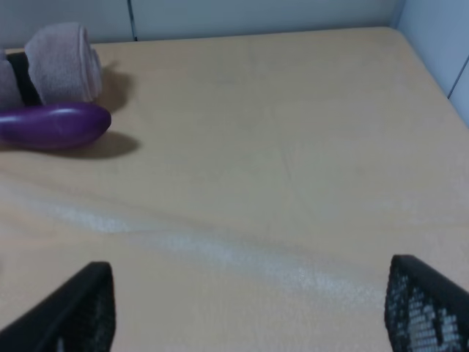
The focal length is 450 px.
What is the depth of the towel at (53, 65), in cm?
50.8
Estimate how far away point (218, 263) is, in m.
0.423
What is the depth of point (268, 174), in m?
0.500
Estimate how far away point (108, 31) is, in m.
0.698
